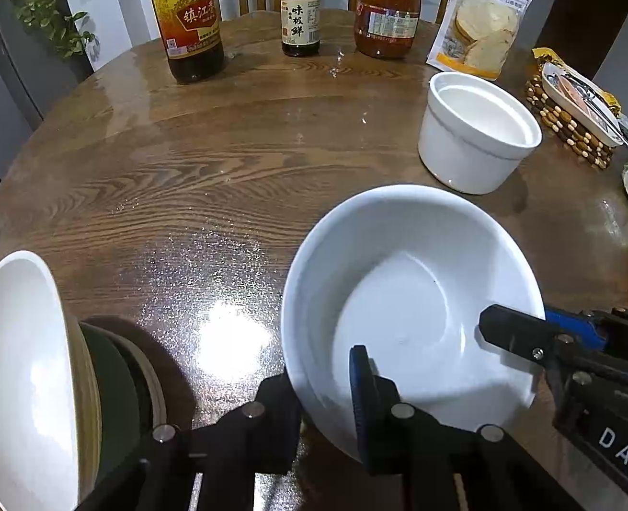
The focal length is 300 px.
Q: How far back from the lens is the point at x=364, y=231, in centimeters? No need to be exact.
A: About 13 cm.
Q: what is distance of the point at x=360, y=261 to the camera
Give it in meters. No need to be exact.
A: About 0.14 m.
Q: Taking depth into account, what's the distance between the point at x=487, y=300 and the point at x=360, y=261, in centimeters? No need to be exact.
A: About 7 cm.
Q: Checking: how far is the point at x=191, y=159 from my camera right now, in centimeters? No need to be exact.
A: About 21 cm.
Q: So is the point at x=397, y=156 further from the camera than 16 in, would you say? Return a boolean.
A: False
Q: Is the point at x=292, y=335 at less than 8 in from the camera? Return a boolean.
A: True
